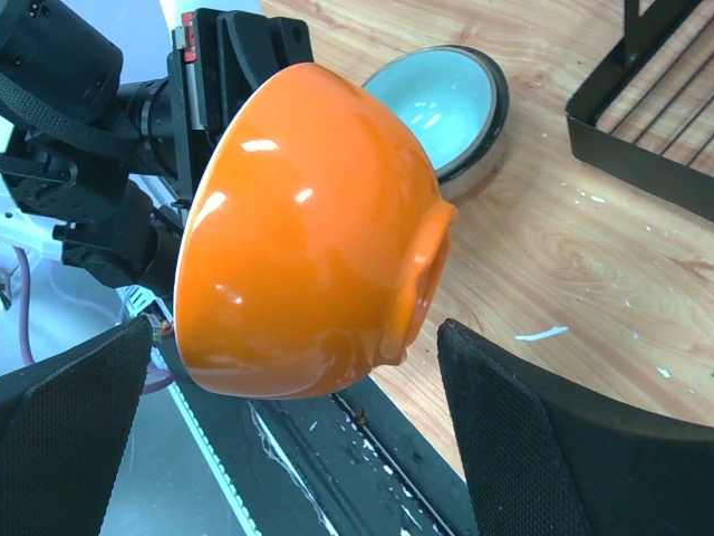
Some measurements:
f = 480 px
Along the camera's viewing axis, the spot at (663,421) is 3 inches out.
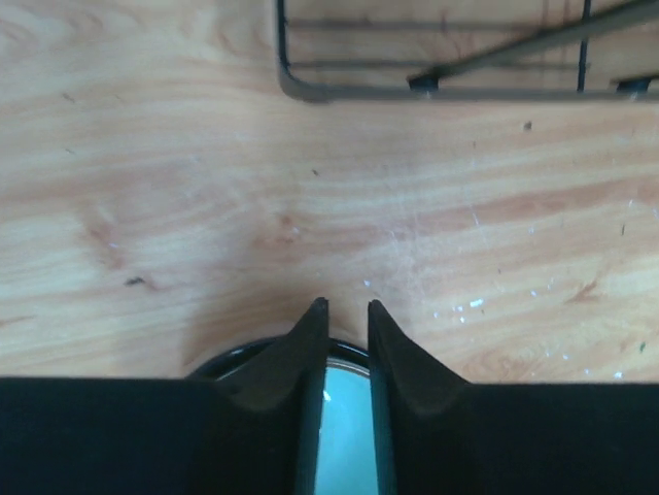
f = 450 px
Along the camera's viewing axis, the spot at (43,140) is 8 inches out.
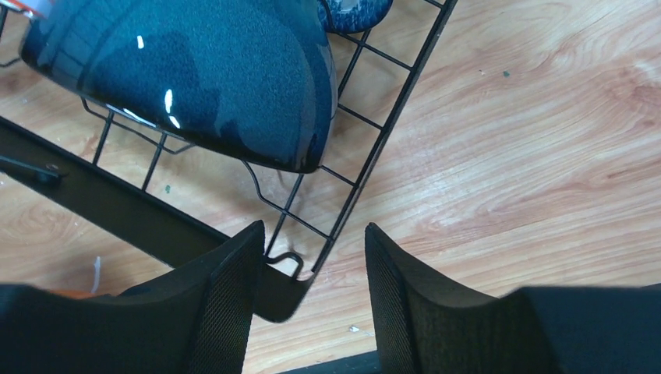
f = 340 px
Along the camera's viewing axis, the spot at (102,275) is 10 inches out.
